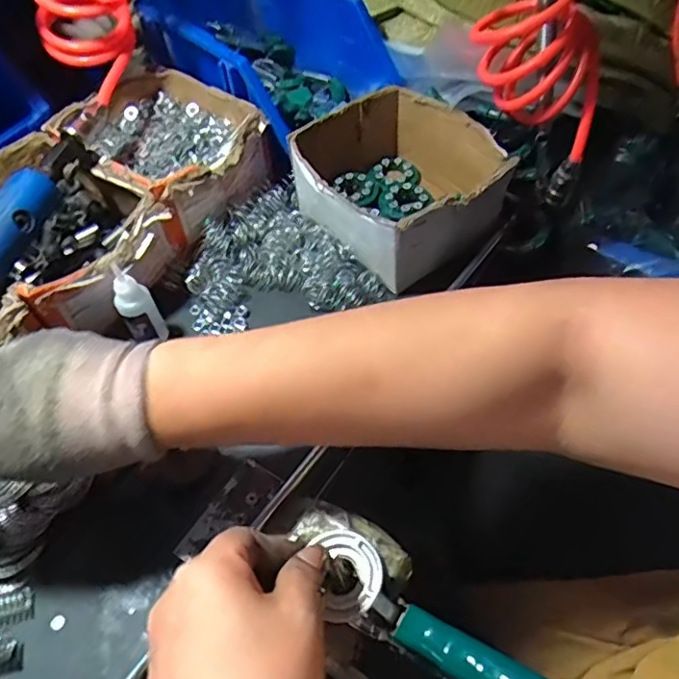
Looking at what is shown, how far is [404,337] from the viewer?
0.946ft

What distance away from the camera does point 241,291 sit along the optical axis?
0.471 meters

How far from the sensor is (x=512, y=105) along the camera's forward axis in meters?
0.471

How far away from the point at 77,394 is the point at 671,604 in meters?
0.413

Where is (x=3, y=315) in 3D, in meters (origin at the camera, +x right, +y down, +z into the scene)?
(-0.221, -0.016, 0.377)

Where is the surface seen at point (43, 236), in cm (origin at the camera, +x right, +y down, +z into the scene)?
(-25.1, -8.8, 48.5)

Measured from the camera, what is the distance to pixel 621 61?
1.801ft

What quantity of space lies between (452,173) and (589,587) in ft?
1.152

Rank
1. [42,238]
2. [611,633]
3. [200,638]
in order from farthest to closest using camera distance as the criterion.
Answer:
1. [42,238]
2. [611,633]
3. [200,638]

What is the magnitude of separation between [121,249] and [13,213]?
0.073 meters

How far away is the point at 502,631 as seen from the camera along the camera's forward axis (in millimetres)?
462

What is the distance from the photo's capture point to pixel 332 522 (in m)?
0.335

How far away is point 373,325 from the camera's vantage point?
0.963 feet

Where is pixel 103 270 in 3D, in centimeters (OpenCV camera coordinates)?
(-16.7, -4.9, 40.4)

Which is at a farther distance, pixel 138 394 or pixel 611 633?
pixel 611 633

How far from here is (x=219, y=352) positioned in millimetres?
292

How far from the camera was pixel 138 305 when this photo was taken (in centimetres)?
41.3

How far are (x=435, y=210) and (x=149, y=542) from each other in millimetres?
304

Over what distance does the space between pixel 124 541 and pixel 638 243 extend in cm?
54.5

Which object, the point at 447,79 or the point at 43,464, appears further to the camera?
the point at 447,79

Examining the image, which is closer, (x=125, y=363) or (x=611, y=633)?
(x=125, y=363)

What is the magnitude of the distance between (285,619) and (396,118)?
41.9 cm

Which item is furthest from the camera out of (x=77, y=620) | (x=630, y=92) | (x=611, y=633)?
(x=630, y=92)
